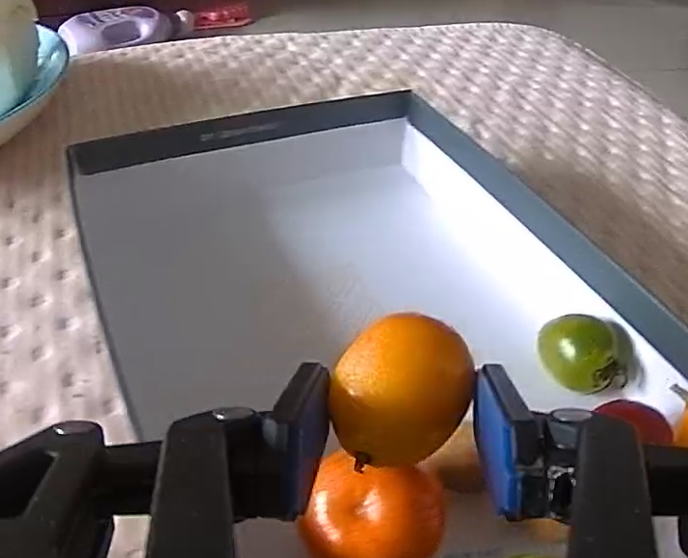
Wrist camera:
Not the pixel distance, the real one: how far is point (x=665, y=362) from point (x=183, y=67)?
35.7 cm
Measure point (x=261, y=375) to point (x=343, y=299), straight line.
5.2 cm
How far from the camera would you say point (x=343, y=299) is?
28.6 cm
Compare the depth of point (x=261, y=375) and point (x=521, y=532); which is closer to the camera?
Point (x=521, y=532)
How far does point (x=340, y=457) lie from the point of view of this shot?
18.8 cm
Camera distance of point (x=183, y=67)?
45.7 cm
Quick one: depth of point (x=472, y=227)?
32.5 cm
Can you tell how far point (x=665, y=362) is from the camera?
23.3 cm
